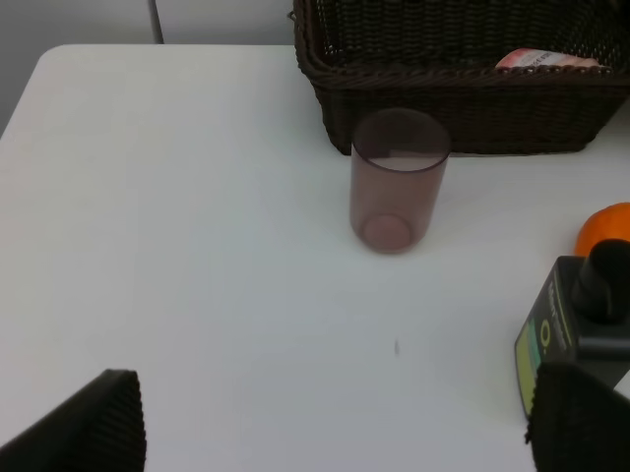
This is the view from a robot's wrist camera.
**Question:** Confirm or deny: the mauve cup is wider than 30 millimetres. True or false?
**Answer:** True.

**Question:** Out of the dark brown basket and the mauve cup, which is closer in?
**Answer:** The mauve cup.

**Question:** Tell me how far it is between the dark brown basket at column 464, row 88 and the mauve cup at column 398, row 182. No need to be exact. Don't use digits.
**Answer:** One hundred twenty millimetres.

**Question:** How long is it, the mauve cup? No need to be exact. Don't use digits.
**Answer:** One hundred ten millimetres.

